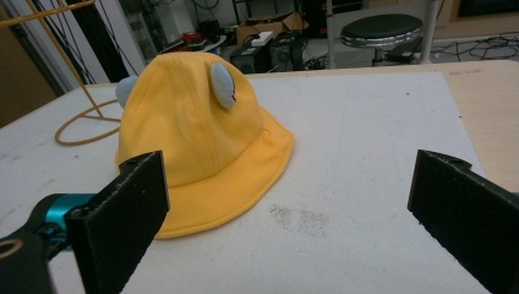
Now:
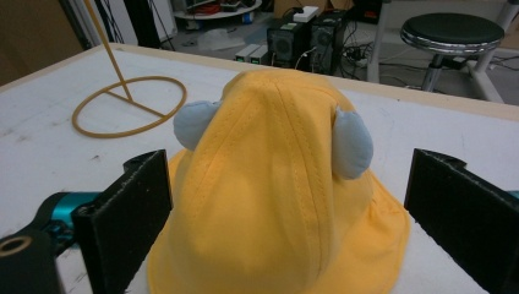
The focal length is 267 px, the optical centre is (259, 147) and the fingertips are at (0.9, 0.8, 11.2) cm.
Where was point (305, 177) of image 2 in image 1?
[190, 100]
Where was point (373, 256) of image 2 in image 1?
[264, 160]
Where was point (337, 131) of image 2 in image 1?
[211, 75]
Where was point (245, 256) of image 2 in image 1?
[163, 154]
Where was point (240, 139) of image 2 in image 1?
[155, 92]
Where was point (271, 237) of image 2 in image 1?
[177, 141]
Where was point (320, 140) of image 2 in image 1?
[196, 79]
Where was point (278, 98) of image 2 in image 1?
[173, 63]
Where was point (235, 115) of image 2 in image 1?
[149, 78]
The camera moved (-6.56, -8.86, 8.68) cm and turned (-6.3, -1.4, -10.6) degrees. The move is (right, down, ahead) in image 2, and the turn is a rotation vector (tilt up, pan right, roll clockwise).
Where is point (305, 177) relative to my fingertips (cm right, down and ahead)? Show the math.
Match in image 1: (190, 100)
Lens distortion: small
Without the rotation = (190, 100) rotated by (6.3, 1.4, 10.6) degrees = (208, 58)
Parallax in y = 58 - 177 = -119 px
Pixels from centre = 58 - 147 = -89 px
Depth = (focal length * move down - pixels from centre * move ahead) / parallax = (267 * (-8.86) - (-89) * 8.68) / (-119) = (-2365.62 - (-772.52)) / (-119) = -1593.1 / (-119) = 13.4 cm
Right of the camera = (x - centre x) * depth / focal length = (305 - 259) * 13.4 / 267 = 2.3 cm
Down from the camera = (y - centre y) * depth / focal length = (177 - 147) * 13.4 / 267 = 1.5 cm
From the fingertips = (right, down, depth) - fingertips = (2.3, 1.5, 13.4) - (0.9, 0.8, 11.2) = (1.4, 0.7, 2.2) cm
Between the fingers? no
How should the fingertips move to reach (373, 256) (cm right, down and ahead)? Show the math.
Match in image 1: (264, 160)
Lens distortion: small
Without the rotation = (264, 160) rotated by (6.3, 1.4, 10.6) degrees = (271, 132)
Parallax in y = 132 - 256 = -124 px
Pixels from centre = 132 - 147 = -15 px
Depth = (focal length * move down - pixels from centre * move ahead) / parallax = (267 * (-8.86) - (-15) * 8.68) / (-124) = (-2365.62 - (-130.2)) / (-124) = -2235.42 / (-124) = 18.0 cm
Right of the camera: about 7.9 cm
Down from the camera: about 7.5 cm
From the fingertips = (right, down, depth) - fingertips = (7.9, 7.5, 18.0) - (0.9, 0.8, 11.2) = (7.0, 6.7, 6.8) cm
Between the fingers? no
